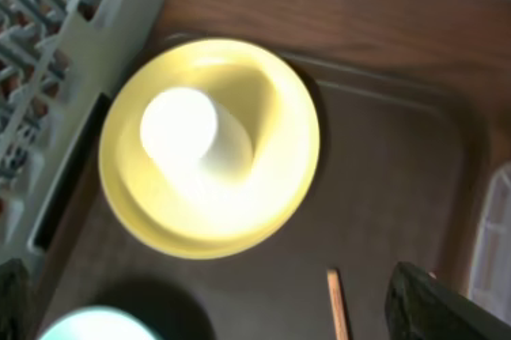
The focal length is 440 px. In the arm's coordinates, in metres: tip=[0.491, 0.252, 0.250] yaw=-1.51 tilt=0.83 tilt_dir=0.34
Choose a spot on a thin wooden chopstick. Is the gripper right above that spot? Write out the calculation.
Thin wooden chopstick: at (336, 295)
Going straight down, the gripper lands at: (302, 306)
Offset right in the picture ~ 0.025 m
Offset up in the picture ~ 0.008 m
Picture right, in the arm's axes = (cos(yaw), sin(yaw)) = (cos(-1.51), sin(-1.51)) = (0.061, -0.998)
Picture up, in the arm's axes = (-sin(yaw), cos(yaw)) = (0.998, 0.061)
Move = offset right * picture right + offset up * picture up = 0.025 * (0.061, -0.998) + 0.008 * (0.998, 0.061) = (0.010, -0.024) m
New position = tip + move = (0.491, 0.252) + (0.010, -0.024) = (0.501, 0.228) m
Length of the move = sqrt(0.010**2 + (-0.024)**2) = 0.026 m
Lined up (within 0.02 m)? 0.026 >= 0.02, so no
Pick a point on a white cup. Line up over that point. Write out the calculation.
White cup: at (197, 146)
Going straight down, the gripper lands at: (302, 306)
Offset right in the picture ~ -0.054 m
Offset up in the picture ~ 0.098 m
Picture right, in the arm's axes = (cos(yaw), sin(yaw)) = (cos(-1.51), sin(-1.51)) = (0.061, -0.998)
Picture up, in the arm's axes = (-sin(yaw), cos(yaw)) = (0.998, 0.061)
Move = offset right * picture right + offset up * picture up = -0.054 * (0.061, -0.998) + 0.098 * (0.998, 0.061) = (0.095, 0.060) m
New position = tip + move = (0.491, 0.252) + (0.095, 0.060) = (0.586, 0.312) m
Length of the move = sqrt(0.095**2 + 0.060**2) = 0.112 m
Already lined up (within 0.02 m)? 0.112 >= 0.02, so no
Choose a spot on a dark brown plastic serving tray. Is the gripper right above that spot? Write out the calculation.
Dark brown plastic serving tray: at (237, 309)
Going straight down, the gripper lands at: (302, 306)
Offset right in the picture ~ -0.048 m
Offset up in the picture ~ -0.002 m
Picture right, in the arm's axes = (cos(yaw), sin(yaw)) = (cos(-1.51), sin(-1.51)) = (0.061, -0.998)
Picture up, in the arm's axes = (-sin(yaw), cos(yaw)) = (0.998, 0.061)
Move = offset right * picture right + offset up * picture up = -0.048 * (0.061, -0.998) + (-0.002) * (0.998, 0.061) = (-0.005, 0.048) m
New position = tip + move = (0.491, 0.252) + (-0.005, 0.048) = (0.486, 0.300) m
Length of the move = sqrt((-0.005)**2 + 0.048**2) = 0.048 m
Lined up (within 0.02 m)? 0.048 >= 0.02, so no
